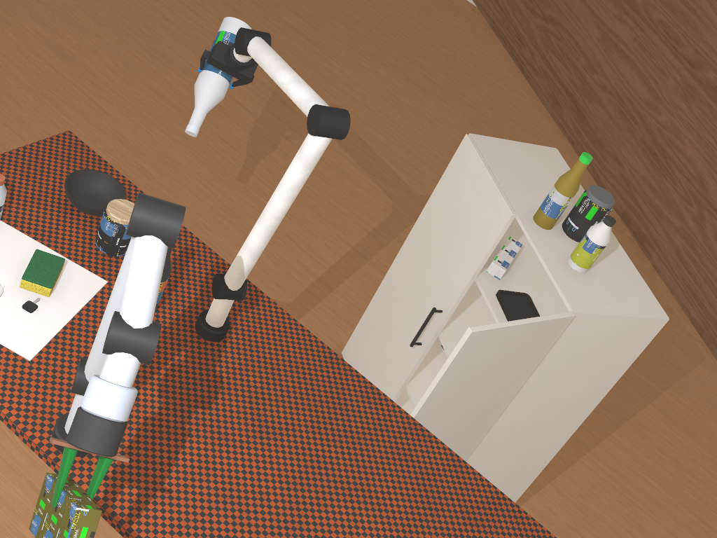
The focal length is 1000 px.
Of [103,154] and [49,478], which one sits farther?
[103,154]

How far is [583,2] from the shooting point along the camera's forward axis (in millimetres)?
5357

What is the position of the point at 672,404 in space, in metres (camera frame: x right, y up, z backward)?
(1.258, -0.543, -4.012)

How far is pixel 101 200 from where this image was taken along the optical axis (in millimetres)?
2477

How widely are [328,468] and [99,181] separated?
93.1cm

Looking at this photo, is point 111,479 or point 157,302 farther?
point 157,302

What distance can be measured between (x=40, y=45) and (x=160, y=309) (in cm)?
222.7

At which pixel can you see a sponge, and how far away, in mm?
(42,272), 2181 mm

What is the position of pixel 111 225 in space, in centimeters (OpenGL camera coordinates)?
(-56.5, 10.0, -229.2)

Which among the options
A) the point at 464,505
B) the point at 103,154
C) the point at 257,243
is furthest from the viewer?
the point at 103,154

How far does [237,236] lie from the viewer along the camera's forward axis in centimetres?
369.9

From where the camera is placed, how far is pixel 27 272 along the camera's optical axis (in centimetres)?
216.4

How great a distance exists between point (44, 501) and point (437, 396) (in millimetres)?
1085

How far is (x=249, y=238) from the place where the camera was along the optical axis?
2080mm

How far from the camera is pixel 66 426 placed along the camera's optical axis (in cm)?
190.6

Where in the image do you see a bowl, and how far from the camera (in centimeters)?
[92, 190], 248.3 centimeters

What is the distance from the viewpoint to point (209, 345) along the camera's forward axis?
2270 millimetres

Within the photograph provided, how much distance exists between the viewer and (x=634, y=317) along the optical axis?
253.4cm

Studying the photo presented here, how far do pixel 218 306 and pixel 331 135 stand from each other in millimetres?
578
